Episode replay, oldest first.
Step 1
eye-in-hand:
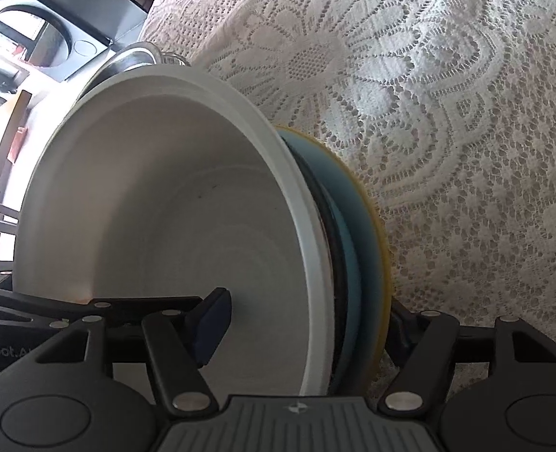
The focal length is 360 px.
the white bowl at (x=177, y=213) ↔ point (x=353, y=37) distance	0.16 metres
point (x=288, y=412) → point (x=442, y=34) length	0.21 metres
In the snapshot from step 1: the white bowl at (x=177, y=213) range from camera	0.17 metres
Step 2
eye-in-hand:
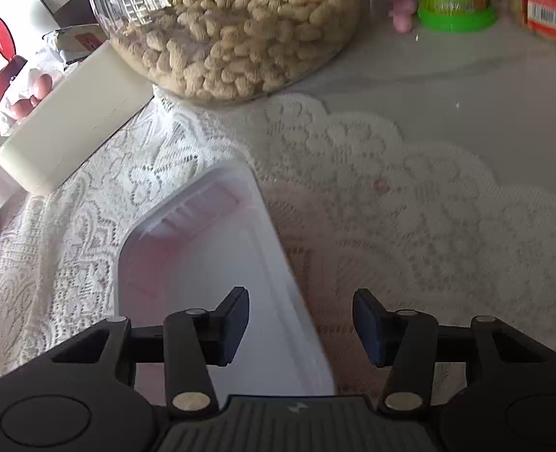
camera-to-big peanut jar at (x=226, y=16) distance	0.28 metres
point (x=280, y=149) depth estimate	0.26 metres
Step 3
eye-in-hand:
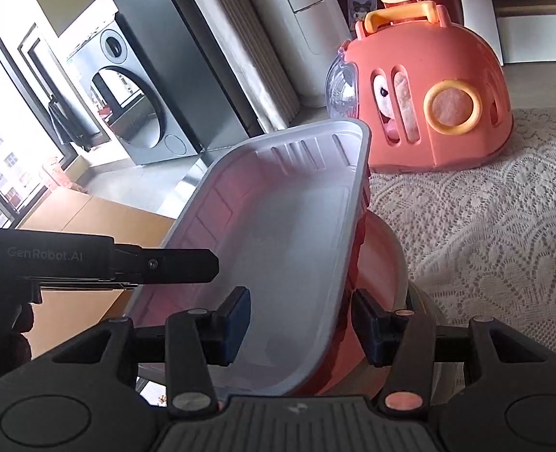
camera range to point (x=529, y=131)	0.33 metres
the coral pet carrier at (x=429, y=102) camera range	0.29 metres
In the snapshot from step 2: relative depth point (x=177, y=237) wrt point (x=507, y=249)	0.08 metres
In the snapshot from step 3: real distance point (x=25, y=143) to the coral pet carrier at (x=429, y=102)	2.73 metres
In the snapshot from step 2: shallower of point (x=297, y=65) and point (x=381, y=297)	point (x=381, y=297)
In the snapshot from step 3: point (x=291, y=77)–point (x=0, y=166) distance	2.10 metres
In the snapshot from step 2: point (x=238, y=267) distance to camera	0.21 metres
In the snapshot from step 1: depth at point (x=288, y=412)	0.06 metres
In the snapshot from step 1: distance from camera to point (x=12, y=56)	1.50 metres
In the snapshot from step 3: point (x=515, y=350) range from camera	0.07 metres
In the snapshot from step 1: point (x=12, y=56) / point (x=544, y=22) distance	2.36 metres
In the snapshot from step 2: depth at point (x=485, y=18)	0.25 metres
